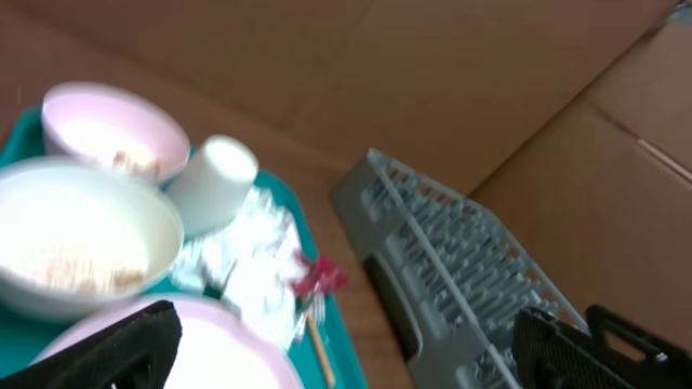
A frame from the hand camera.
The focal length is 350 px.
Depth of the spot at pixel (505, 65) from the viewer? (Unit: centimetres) It's about 76.3 cm away.
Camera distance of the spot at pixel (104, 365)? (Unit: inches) Maybe 2.6 in.
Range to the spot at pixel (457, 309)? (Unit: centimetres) About 40.5 cm.
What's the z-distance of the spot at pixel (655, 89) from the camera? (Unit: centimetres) Estimated at 79.2 cm.
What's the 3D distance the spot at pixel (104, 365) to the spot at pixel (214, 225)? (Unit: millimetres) 280 mm
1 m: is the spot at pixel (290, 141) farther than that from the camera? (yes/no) No.
